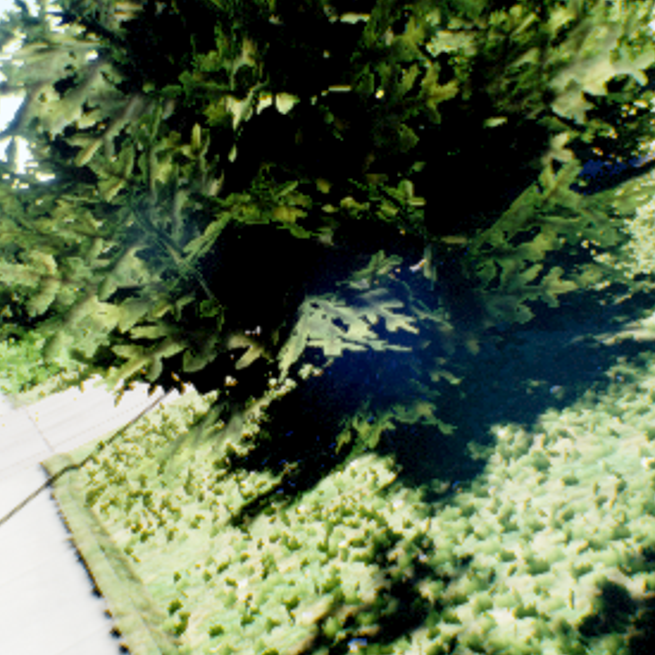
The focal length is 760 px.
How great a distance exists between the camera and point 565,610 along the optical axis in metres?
4.01

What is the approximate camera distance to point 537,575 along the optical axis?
4.39 m

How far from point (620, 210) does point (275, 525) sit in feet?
11.8

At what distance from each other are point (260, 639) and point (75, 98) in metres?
3.77

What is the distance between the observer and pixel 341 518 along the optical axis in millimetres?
5869

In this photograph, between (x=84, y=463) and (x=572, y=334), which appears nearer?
(x=572, y=334)

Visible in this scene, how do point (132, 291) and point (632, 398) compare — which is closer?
point (132, 291)

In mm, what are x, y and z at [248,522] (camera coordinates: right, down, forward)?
(-712, 1685, 6691)

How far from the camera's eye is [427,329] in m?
5.55

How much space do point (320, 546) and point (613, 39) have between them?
4.13 m

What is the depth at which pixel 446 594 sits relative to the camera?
4527 millimetres

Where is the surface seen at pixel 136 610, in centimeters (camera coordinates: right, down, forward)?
(-141, 206, 558)

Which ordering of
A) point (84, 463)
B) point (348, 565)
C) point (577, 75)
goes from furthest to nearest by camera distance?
point (84, 463), point (577, 75), point (348, 565)

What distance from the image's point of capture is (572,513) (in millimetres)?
4806

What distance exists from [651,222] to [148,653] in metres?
9.96

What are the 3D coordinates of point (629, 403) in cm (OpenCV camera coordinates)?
(220, 55, 591)

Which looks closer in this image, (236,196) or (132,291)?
(236,196)

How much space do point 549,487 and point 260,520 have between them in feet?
8.26

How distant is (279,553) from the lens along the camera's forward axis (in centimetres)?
586

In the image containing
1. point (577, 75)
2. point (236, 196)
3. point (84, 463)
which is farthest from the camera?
point (84, 463)

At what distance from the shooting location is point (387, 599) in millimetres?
4710

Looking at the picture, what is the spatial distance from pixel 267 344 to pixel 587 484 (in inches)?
89.0

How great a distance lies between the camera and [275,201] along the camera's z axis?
4.68 m
